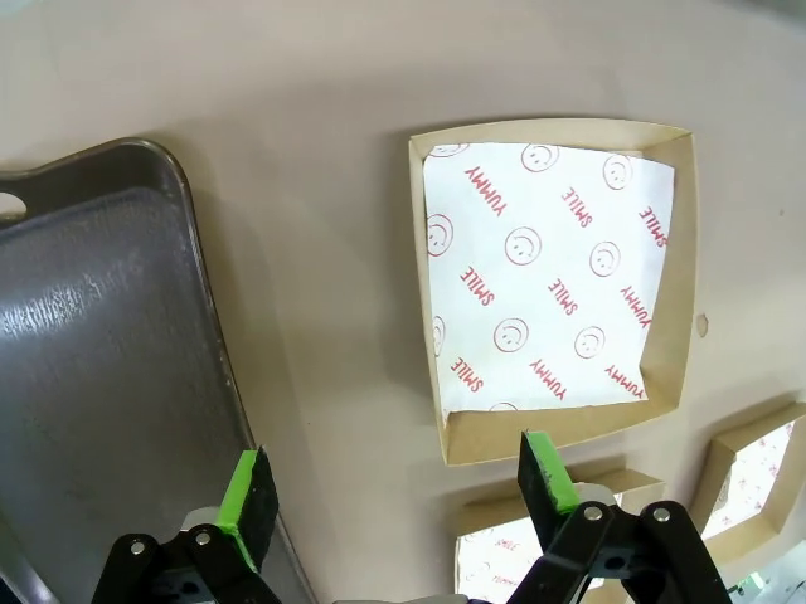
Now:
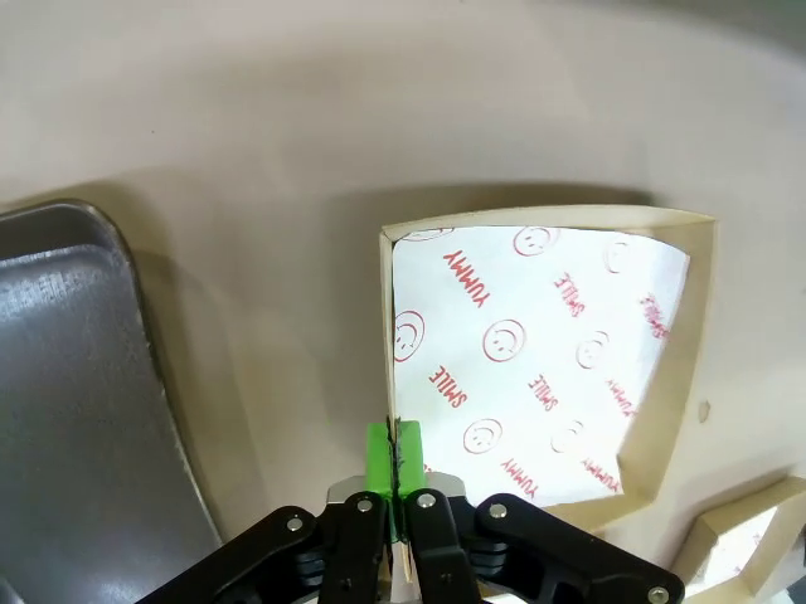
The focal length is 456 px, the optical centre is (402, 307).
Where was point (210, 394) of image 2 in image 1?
[251, 320]
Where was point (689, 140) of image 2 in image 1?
[659, 75]
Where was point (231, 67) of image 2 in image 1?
[267, 28]
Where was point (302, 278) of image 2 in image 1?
[336, 203]
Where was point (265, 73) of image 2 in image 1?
[297, 32]
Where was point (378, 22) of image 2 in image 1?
out of view
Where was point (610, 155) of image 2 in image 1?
[591, 89]
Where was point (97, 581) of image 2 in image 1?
hidden
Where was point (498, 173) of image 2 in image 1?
[498, 105]
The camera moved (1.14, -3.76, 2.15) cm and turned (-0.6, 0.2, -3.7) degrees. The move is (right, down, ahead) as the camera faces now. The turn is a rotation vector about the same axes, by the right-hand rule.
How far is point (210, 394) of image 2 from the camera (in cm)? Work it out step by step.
In image 1: (251, 320)
Lens distortion: too large to triangulate
Depth by eye ≈ 18.2 cm
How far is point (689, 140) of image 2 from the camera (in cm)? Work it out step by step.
In image 1: (659, 75)
Lens distortion: too large to triangulate
Depth by eye ≈ 16.2 cm
